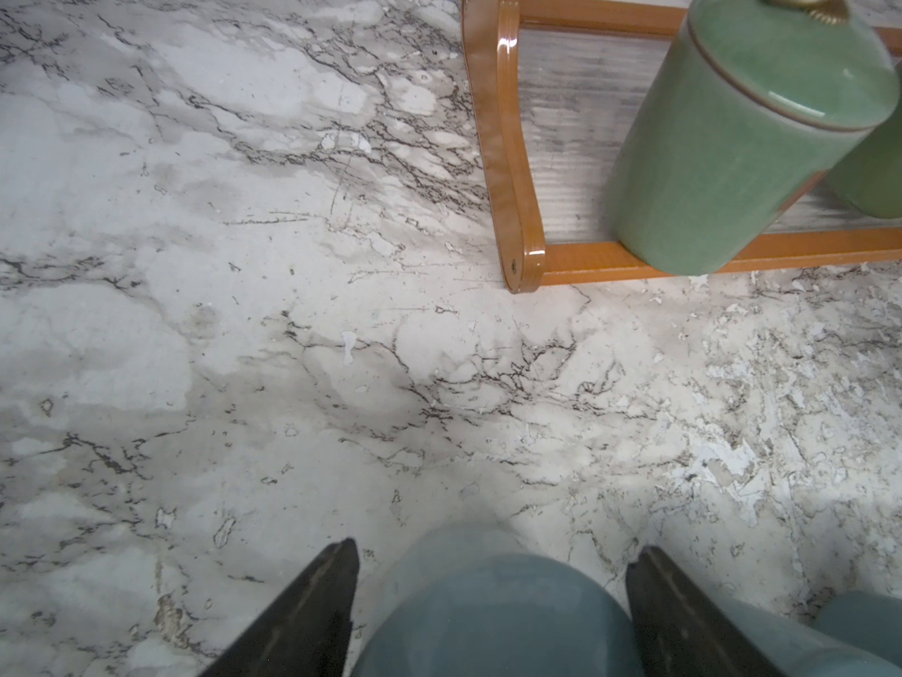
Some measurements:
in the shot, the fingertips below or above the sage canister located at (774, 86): below
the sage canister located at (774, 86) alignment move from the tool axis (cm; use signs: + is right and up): (8.8, 10.2)
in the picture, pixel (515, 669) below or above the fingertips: below
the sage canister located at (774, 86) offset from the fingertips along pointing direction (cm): 7.6
